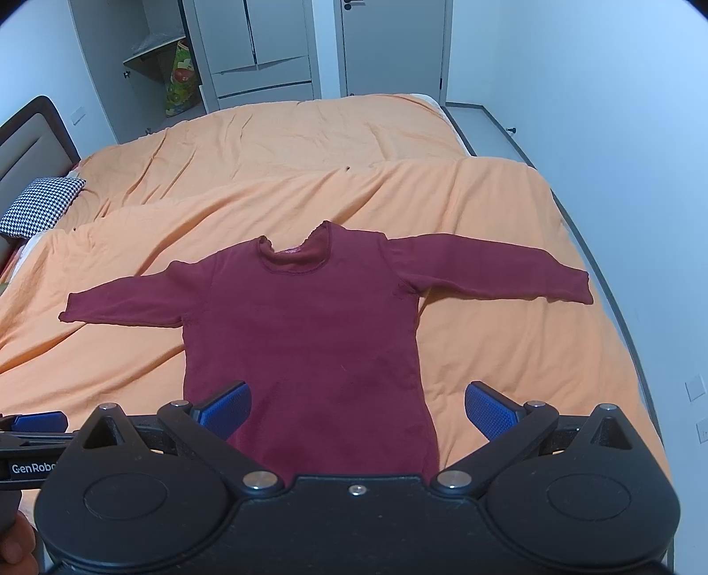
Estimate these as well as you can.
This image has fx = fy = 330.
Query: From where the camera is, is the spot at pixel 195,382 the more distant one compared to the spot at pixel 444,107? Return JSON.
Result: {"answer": false}
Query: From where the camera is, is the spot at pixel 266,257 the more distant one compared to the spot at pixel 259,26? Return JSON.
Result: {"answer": false}
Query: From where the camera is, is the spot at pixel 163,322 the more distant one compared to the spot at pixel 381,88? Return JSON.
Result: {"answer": false}
